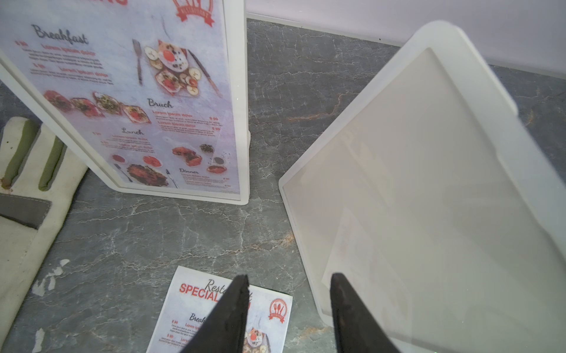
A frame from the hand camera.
(1) Need depth of pixel (440, 82) from the camera.
Solution: 9.8 cm
(2) Which of pixel (471, 258) and pixel (163, 75) is the camera farther from?
Solution: pixel (163, 75)
(3) how far between pixel (421, 160) and pixel (168, 147)
Solution: 19.8 cm
(4) Find the depth of pixel (111, 311).
Solution: 21.4 cm
(5) How far back from the lens is pixel (168, 147)?
Solution: 18.3 cm
(6) Can you tell if pixel (429, 45) is more than 6 cm away from the camera?
Solution: yes
(7) What's the camera's distance to pixel (421, 160)?
Solution: 11.1 cm
